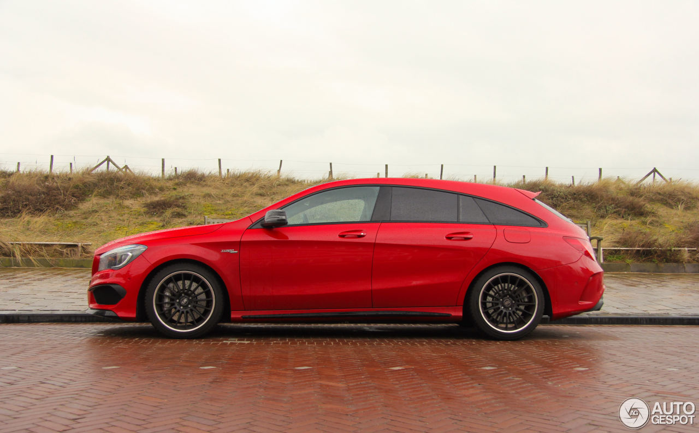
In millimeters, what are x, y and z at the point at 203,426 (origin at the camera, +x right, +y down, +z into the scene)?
(-822, 1181, 3227)

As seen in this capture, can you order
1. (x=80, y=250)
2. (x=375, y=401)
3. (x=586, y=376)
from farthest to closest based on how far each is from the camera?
(x=80, y=250) → (x=586, y=376) → (x=375, y=401)

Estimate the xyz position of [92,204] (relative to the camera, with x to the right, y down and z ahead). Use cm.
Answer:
(-1007, -46, 2247)

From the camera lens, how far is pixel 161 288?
6031 mm

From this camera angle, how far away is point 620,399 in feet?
12.9

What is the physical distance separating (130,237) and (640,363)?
17.6 feet

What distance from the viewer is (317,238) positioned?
6.05 metres

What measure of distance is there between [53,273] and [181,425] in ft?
37.4

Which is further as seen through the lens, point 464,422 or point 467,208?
point 467,208

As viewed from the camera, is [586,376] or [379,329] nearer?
[586,376]

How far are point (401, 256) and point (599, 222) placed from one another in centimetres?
1802

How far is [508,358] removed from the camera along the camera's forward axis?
208 inches

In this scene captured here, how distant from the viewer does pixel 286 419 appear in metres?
3.39

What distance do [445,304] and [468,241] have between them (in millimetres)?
715

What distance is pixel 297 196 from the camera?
6305 millimetres

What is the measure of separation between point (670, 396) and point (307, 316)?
3372mm

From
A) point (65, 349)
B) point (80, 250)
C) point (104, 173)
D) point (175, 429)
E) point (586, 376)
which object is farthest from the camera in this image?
point (104, 173)

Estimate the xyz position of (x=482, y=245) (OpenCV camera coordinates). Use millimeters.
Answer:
(1415, 311, 6102)

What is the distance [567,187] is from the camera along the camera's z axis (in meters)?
25.5

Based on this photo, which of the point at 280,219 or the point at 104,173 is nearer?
the point at 280,219

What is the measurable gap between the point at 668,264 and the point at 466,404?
1369 centimetres

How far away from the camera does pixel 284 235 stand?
6.06 meters

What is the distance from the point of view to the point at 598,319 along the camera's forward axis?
7.79m
